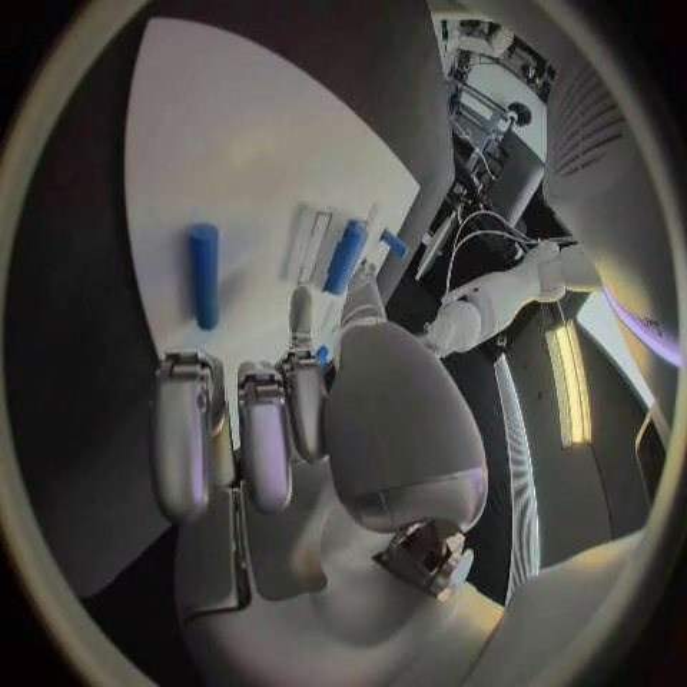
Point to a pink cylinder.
Not in view
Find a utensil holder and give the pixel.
Not in view
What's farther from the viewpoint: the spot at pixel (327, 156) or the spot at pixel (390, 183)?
The spot at pixel (390, 183)
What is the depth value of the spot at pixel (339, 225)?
153 millimeters
